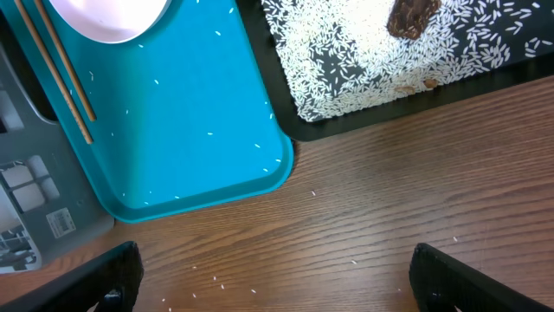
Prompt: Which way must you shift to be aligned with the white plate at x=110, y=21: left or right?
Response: Hmm, left.

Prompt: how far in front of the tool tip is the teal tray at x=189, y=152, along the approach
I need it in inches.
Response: Close to 9.4 in.

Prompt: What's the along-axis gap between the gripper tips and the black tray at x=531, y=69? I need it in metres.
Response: Roughly 0.149 m.

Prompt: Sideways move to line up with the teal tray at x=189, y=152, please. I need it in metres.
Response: 0.105 m left, more or less.

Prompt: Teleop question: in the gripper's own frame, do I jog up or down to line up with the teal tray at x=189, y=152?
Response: In the tool frame, the vertical direction toward the teal tray at x=189, y=152 is down.

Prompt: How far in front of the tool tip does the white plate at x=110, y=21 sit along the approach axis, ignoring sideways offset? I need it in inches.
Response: Around 10.9 in to go.

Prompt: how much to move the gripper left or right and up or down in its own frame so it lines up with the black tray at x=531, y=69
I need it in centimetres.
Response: It's 19.5 cm right and 4.2 cm up in the gripper's frame.

